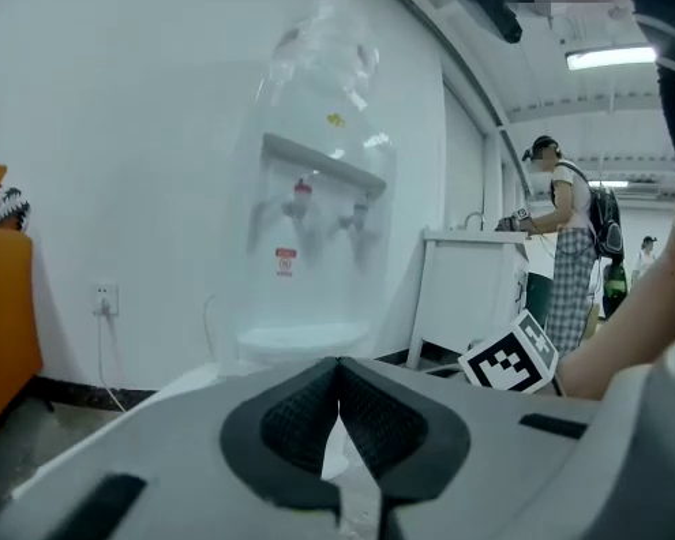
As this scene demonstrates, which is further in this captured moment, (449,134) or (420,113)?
(449,134)

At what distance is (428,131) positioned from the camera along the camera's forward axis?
42.70 inches

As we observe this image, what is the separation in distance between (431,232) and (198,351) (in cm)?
117.2

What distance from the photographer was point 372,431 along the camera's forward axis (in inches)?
3.08

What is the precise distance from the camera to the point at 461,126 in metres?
1.734

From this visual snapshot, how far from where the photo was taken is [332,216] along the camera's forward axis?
13.84 inches

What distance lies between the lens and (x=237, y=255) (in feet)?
0.850

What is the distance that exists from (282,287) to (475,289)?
0.954 metres

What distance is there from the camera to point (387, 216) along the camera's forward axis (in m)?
0.400

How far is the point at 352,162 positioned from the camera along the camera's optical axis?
0.324 m

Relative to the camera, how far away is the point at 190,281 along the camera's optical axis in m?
0.515

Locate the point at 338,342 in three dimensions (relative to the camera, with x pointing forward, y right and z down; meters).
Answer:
(0.325, 0.002, 0.118)

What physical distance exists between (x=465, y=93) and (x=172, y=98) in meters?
2.761

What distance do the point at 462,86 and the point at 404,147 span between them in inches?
71.09

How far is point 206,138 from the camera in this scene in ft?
1.555

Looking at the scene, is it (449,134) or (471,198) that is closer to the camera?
(449,134)

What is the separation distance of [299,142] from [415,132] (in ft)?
3.513

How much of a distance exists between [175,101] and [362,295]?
75.2 centimetres

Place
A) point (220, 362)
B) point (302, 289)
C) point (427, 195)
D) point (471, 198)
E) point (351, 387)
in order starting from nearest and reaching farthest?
1. point (351, 387)
2. point (220, 362)
3. point (302, 289)
4. point (427, 195)
5. point (471, 198)

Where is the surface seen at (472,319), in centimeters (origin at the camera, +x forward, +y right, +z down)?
(89.7, 65.9, 25.1)

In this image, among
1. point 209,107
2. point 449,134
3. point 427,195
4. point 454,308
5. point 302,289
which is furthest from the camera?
point 449,134

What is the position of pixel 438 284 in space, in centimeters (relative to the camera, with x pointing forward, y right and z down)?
(104.8, 54.4, 8.1)

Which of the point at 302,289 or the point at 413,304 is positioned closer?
the point at 302,289
